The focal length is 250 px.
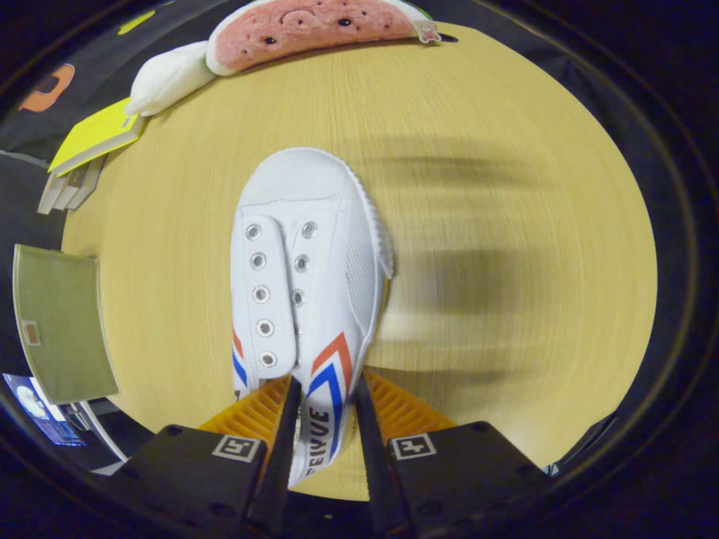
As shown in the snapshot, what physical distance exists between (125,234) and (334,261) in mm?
301

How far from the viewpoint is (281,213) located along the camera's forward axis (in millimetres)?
123

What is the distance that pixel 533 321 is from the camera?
0.13m

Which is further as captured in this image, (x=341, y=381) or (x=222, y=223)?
(x=222, y=223)

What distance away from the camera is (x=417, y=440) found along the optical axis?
64mm

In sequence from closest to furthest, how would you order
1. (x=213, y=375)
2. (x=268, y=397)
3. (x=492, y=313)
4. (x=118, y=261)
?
(x=268, y=397) → (x=492, y=313) → (x=213, y=375) → (x=118, y=261)

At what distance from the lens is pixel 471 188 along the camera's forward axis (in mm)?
138

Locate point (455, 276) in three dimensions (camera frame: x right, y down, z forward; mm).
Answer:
(57, 4, 139)

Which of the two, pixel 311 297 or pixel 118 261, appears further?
pixel 118 261

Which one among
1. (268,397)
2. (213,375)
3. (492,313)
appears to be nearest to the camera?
(268,397)

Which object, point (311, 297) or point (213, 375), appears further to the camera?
point (213, 375)

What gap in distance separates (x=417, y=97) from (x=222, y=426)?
0.885ft

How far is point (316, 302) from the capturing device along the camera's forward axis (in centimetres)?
11.5

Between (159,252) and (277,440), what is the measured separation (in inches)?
9.00

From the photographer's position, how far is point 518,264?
0.429 feet

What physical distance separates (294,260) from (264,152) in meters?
0.12

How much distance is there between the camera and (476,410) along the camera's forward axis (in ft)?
0.42

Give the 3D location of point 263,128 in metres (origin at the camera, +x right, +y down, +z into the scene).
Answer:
(-0.078, -0.142, 0.169)

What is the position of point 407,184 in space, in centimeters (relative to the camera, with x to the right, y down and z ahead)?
(3.2, -6.1, 14.5)

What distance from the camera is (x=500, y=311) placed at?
13.2 cm

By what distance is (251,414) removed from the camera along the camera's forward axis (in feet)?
0.28

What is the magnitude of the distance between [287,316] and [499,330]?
12.5cm

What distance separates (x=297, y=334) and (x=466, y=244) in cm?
11.1
